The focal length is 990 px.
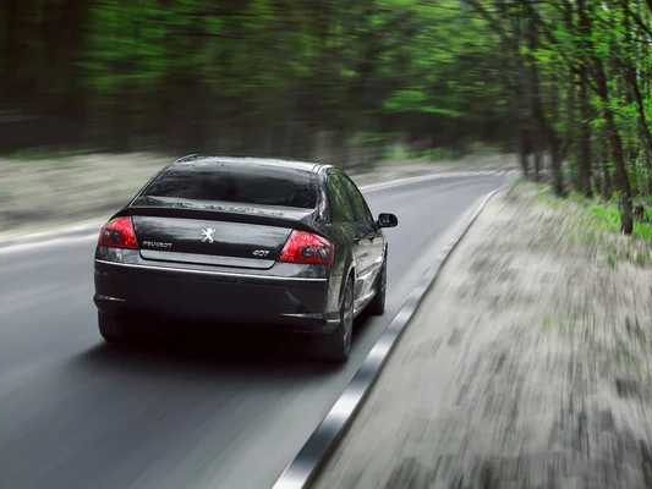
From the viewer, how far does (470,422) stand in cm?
579

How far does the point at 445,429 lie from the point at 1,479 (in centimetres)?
243

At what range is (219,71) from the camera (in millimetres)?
30709

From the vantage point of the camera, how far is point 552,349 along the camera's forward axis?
8.30 meters

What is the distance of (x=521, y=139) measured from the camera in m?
52.8

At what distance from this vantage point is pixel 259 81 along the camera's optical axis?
100 feet

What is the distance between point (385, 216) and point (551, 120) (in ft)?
106

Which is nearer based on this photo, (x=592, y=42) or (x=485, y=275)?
(x=485, y=275)

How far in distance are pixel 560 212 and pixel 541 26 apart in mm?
9218

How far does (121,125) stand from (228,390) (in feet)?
88.5

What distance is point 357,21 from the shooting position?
39543mm

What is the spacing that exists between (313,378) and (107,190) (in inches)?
736

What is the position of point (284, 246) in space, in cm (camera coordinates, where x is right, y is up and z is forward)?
(-29, -1, 692)

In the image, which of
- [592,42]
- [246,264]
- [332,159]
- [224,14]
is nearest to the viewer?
[246,264]

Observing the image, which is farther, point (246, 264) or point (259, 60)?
point (259, 60)

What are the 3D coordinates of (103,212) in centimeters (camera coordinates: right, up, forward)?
(-514, 75, 2269)

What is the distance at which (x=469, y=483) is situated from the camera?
4.64 meters

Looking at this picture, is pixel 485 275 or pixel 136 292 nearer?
pixel 136 292

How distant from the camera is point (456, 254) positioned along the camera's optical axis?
55.8ft

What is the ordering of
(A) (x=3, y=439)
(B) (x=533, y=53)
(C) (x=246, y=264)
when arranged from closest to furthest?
(A) (x=3, y=439), (C) (x=246, y=264), (B) (x=533, y=53)

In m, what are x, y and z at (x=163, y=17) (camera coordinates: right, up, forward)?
(-4.74, 6.61, 28.67)

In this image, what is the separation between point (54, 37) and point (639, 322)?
21.9 metres

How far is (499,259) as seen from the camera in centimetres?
1605
